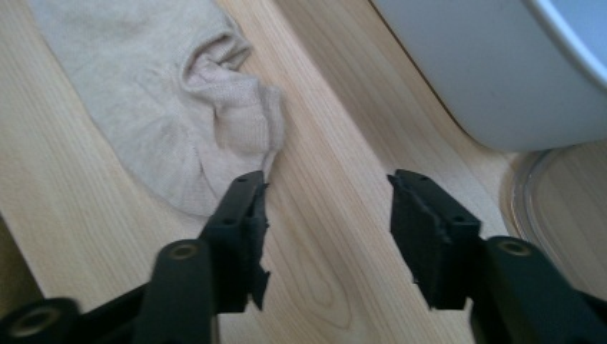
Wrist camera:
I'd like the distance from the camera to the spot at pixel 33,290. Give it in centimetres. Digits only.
15.6
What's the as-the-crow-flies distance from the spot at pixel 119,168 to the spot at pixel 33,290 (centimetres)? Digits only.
7.5
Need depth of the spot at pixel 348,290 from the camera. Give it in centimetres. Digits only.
15.4
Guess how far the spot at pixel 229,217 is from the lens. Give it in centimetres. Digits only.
7.5
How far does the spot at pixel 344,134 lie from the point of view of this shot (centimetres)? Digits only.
16.3
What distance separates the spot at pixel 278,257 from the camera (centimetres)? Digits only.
15.5
